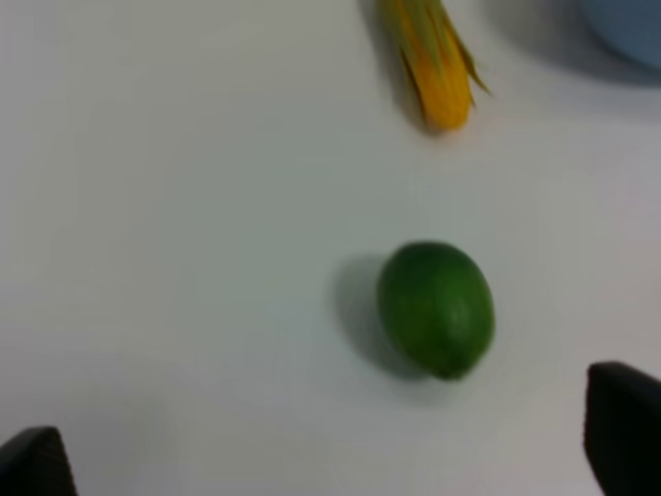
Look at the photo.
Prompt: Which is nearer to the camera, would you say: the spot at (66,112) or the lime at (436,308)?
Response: the lime at (436,308)

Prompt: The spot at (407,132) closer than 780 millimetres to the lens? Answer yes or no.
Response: yes

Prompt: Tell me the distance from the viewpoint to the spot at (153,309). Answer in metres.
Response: 0.421 metres

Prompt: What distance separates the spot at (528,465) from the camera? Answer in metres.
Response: 0.361 metres

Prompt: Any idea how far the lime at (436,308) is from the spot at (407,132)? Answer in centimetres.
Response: 22.1 centimetres

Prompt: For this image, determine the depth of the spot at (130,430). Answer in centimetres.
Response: 37.0 centimetres

